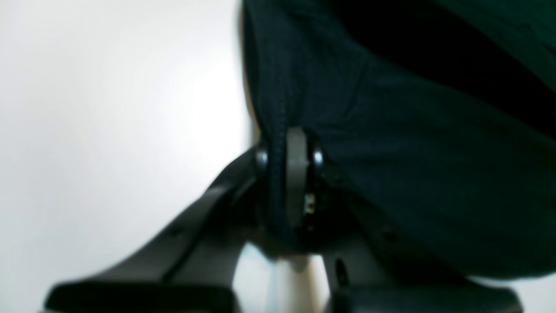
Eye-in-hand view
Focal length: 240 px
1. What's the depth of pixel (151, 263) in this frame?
It's 5.1 cm away.
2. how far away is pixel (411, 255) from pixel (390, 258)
Best guess: 0.6 cm.
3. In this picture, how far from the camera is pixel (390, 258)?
About 5.4 cm from the camera.
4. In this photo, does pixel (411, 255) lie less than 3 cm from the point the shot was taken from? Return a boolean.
false
